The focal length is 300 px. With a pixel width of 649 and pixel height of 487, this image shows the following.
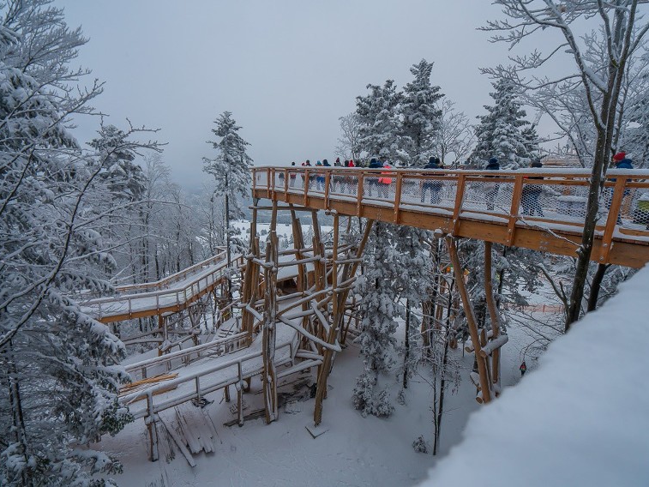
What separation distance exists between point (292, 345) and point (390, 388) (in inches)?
192

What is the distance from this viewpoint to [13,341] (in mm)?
5446

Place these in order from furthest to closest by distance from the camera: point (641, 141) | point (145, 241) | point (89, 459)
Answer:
point (145, 241) → point (641, 141) → point (89, 459)

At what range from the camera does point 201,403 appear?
11.5 m

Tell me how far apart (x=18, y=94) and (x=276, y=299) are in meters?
7.75

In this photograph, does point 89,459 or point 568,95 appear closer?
point 89,459

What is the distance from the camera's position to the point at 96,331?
5.63 m

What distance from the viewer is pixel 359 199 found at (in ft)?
26.9

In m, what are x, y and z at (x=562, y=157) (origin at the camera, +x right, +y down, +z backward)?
(9.24, -3.34, -11.55)

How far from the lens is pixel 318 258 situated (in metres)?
11.0

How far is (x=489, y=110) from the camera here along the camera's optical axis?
14521 mm

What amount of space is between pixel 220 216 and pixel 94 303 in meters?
19.8

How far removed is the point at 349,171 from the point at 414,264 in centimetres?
610

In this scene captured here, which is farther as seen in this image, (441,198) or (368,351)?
(368,351)

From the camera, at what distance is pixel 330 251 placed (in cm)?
1715

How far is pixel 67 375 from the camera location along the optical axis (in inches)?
227

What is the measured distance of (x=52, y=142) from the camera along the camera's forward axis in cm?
575

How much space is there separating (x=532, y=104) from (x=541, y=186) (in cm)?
268

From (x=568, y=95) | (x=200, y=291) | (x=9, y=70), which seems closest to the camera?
(x=9, y=70)

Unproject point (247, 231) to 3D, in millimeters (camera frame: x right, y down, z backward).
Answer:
(-7866, -1211, -31477)

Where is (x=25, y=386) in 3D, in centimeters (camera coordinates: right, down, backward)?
(-552, 263, -577)

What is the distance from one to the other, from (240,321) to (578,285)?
16663 mm

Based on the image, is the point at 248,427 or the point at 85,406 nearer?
the point at 85,406
